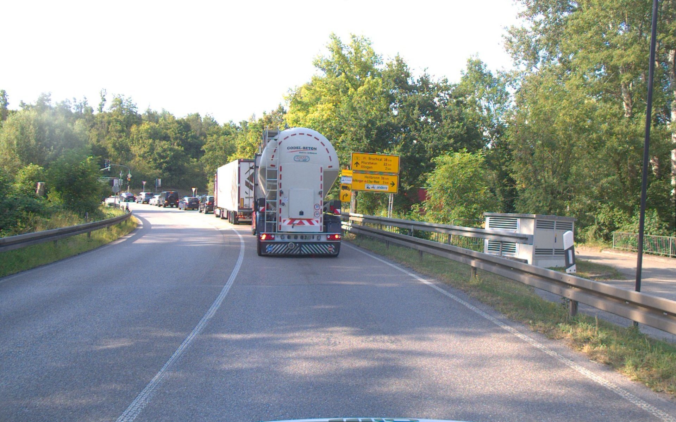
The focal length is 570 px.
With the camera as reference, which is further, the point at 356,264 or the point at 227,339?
the point at 356,264

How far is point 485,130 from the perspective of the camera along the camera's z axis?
1616 inches

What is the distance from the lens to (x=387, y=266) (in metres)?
14.8

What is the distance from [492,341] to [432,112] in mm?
35849

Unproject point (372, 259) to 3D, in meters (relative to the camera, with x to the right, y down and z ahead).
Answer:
(0.87, 1.47, 17.02)

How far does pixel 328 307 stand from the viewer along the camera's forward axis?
8730mm

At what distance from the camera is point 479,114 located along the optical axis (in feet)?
158

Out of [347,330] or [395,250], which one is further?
[395,250]

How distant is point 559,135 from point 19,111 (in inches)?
2151

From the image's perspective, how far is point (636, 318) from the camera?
6179mm

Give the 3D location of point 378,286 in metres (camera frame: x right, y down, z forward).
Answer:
(0.69, 1.49, 11.30)

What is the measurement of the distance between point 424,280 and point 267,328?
18.3 feet

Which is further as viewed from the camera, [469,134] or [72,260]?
[469,134]

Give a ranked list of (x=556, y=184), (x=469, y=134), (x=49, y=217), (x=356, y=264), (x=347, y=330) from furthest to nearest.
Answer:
(x=469, y=134), (x=49, y=217), (x=556, y=184), (x=356, y=264), (x=347, y=330)

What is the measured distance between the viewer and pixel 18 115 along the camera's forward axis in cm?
5718

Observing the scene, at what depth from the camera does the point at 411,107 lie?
1570 inches

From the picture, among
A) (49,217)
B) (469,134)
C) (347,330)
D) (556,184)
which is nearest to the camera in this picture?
(347,330)

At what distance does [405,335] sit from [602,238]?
33.0 m

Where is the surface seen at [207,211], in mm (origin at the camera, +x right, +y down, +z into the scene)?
(-13417, 354, 56180)

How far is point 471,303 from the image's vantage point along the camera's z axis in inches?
365

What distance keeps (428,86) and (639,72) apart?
1514cm

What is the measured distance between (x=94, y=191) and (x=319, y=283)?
2304 centimetres

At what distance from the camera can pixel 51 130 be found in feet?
187
